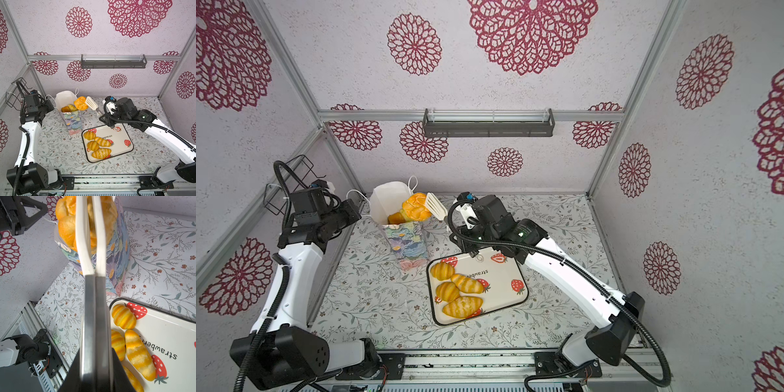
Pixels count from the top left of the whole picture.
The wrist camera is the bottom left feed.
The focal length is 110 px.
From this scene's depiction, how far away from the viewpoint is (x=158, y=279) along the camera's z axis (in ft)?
1.305

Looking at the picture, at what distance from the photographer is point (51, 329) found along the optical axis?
52.0 cm

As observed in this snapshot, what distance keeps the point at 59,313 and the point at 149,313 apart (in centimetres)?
39.3

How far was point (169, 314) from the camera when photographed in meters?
0.336

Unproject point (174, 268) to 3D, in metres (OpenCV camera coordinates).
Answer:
(0.272, -0.086, 0.389)

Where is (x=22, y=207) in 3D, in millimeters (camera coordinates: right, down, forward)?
(-171, -183, 241)

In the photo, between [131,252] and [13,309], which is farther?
[13,309]

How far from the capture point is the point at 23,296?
2.044 ft

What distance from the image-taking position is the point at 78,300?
0.512 m

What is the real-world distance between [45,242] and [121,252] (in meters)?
0.435

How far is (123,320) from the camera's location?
13.95 inches

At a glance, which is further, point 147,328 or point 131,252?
point 131,252

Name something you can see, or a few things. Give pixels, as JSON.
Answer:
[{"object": "round braided roll", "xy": [68, 226]}]

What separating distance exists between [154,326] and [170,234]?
1.134 feet

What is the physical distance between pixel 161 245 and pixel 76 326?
1.536 feet

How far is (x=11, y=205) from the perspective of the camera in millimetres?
210

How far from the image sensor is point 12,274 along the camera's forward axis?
533mm

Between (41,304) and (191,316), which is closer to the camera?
(191,316)
